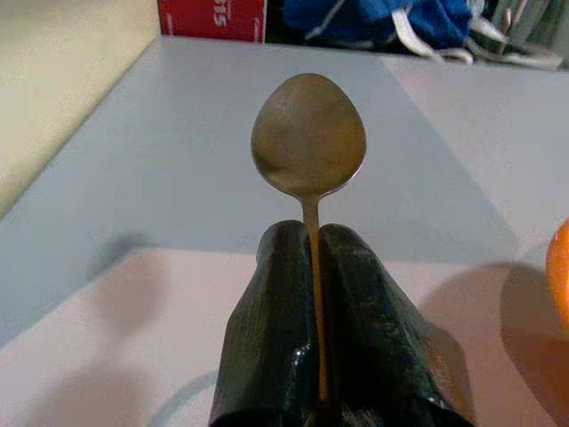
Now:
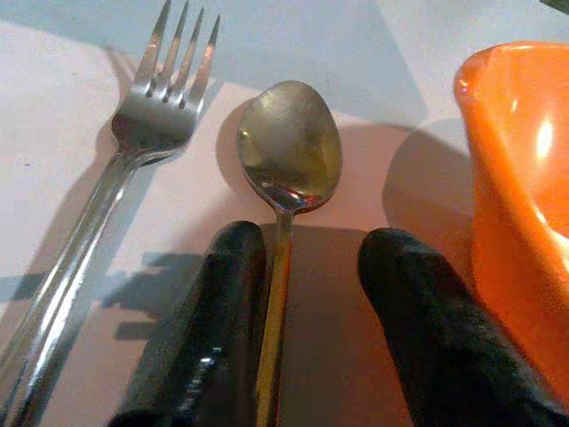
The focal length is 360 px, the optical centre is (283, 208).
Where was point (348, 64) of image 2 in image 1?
[440, 213]
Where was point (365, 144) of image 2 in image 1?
[475, 290]
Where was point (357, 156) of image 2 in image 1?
[472, 304]
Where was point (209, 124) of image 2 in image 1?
hidden
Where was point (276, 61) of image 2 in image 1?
[387, 230]
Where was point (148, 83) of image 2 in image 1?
hidden
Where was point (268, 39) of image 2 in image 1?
[376, 211]
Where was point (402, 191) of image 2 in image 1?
[518, 330]
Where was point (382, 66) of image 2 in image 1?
[468, 206]
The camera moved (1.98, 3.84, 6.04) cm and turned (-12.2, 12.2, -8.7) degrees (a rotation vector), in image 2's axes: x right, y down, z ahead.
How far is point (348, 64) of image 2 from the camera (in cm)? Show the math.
Match in image 1: (440, 213)
Lens distortion: small
Corrected for the turn = (440, 213) rotated by (12.2, -12.2, 8.7) degrees = (360, 155)
Shift in y = 155 - 64 = 91 px
Pixels from centre = 155 - 208 = -53 px
Depth = (focal length * move down - pixels from centre * move ahead) / shift = (360 * 3.84 - (-53) * 6.04) / 91 = (1382.4 - (-320.12)) / 91 = 1702.52 / 91 = 18.7 cm
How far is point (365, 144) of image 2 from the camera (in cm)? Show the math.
Match in image 1: (475, 290)
Lens distortion: small
Corrected for the turn = (475, 290) rotated by (12.2, -12.2, 8.7) degrees = (374, 228)
Shift in y = 228 - 144 = 84 px
Pixels from centre = 228 - 208 = 20 px
Depth = (focal length * move down - pixels from centre * move ahead) / shift = (360 * 3.84 - 20 * 6.04) / 84 = (1382.4 - 120.8) / 84 = 1261.6 / 84 = 15.0 cm
